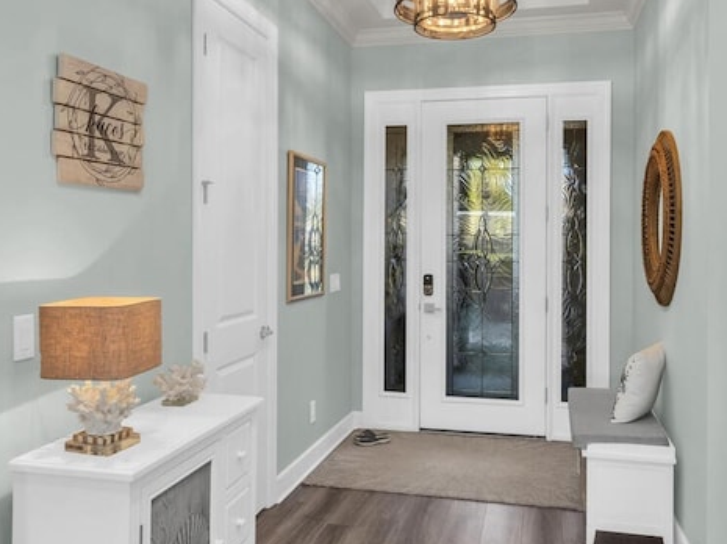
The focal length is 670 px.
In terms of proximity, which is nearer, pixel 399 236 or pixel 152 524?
pixel 152 524

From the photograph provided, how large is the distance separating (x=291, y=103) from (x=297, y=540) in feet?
7.34

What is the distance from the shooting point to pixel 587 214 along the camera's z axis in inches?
177

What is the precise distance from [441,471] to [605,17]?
309cm

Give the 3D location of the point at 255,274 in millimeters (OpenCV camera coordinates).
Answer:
(-523, 10, 3310)

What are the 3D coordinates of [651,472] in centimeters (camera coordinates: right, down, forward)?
(125, 87, 290)

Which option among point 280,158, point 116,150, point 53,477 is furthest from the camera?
point 280,158

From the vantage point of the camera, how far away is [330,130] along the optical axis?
14.4 feet

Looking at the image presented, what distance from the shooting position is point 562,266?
4547 millimetres

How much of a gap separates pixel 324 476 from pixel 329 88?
2412mm

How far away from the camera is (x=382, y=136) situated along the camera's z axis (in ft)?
15.8

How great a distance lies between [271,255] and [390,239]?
1579 millimetres

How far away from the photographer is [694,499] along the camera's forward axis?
266 cm

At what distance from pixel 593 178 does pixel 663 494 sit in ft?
7.36

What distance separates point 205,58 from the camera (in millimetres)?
2750

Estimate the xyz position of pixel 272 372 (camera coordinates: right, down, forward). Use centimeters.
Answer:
(-46, 51, 348)

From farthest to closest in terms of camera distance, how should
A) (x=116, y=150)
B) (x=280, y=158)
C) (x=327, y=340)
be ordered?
(x=327, y=340) → (x=280, y=158) → (x=116, y=150)

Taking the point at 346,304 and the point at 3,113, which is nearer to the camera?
the point at 3,113

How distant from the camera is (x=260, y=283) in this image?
3353 millimetres

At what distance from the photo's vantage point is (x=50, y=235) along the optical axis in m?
1.91

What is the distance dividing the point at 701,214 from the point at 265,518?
94.7 inches

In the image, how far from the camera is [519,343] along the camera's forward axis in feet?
15.3

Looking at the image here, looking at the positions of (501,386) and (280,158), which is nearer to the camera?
(280,158)
